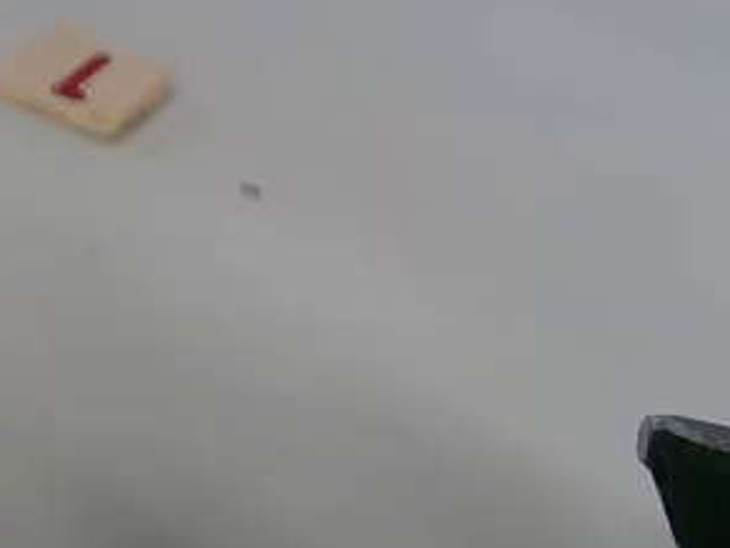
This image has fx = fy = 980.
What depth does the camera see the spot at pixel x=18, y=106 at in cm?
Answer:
approx. 21.1 centimetres
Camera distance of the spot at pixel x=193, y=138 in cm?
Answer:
approx. 21.5 centimetres
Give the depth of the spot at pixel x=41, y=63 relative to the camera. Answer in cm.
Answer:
approx. 22.3 centimetres
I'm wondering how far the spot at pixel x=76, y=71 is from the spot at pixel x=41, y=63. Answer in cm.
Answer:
approx. 0.8 centimetres
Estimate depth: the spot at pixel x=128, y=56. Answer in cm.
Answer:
approx. 23.3 centimetres
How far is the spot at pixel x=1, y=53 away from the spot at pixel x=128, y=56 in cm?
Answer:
approx. 3.0 centimetres
